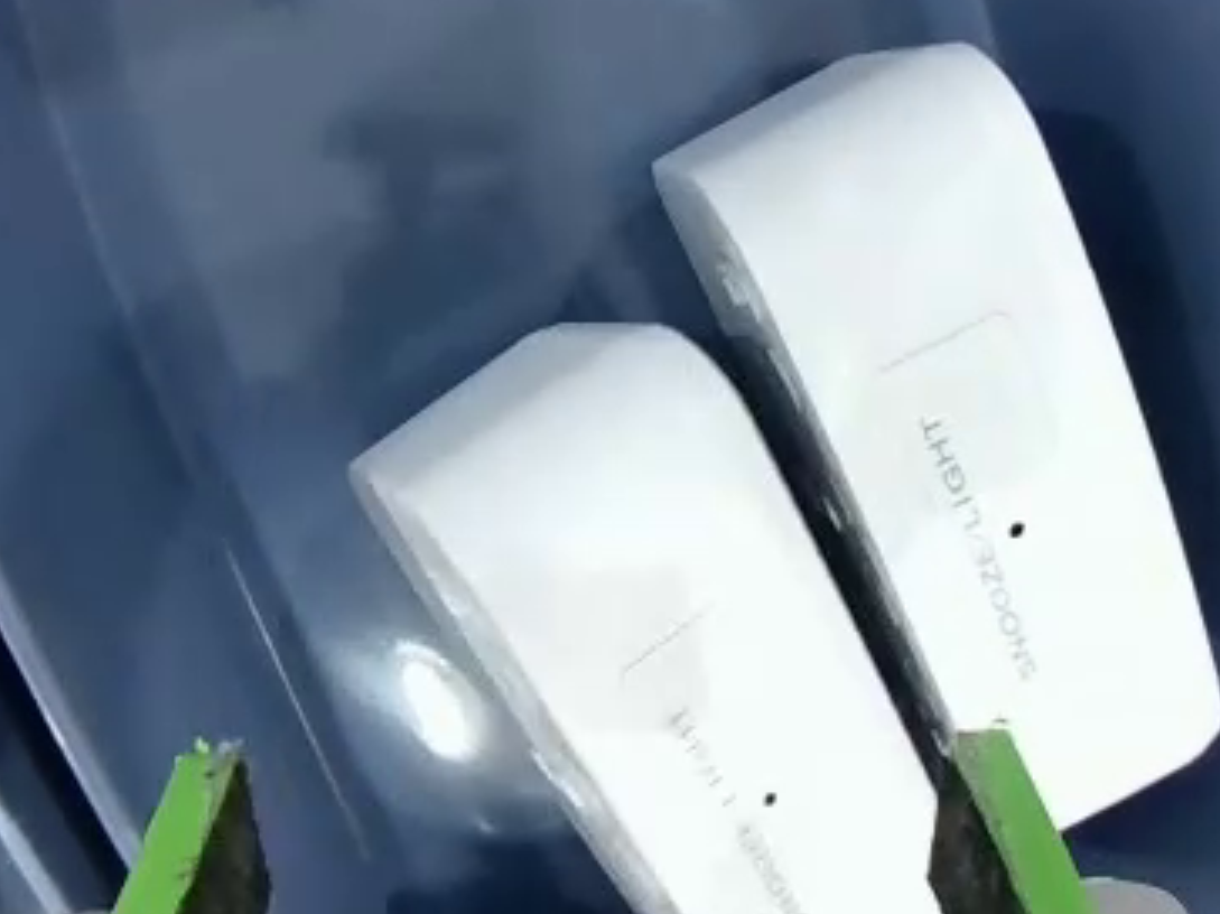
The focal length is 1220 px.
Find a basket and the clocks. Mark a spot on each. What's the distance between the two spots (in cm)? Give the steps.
Basket: pixel (472, 25), depth ~ 21.9 cm
Clocks: pixel (683, 670), depth ~ 17.5 cm
Offset in the image plane ~ 11.7 cm
Depth offset = 21.9 - 17.5 = 4.4 cm
Total distance = sqrt(offset in the image plane**2 + depth offset**2) = sqrt(11.7**2 + 4.4**2) = 12.5 cm
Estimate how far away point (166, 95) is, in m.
0.212
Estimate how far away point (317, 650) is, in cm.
24.5
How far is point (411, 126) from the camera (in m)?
0.222
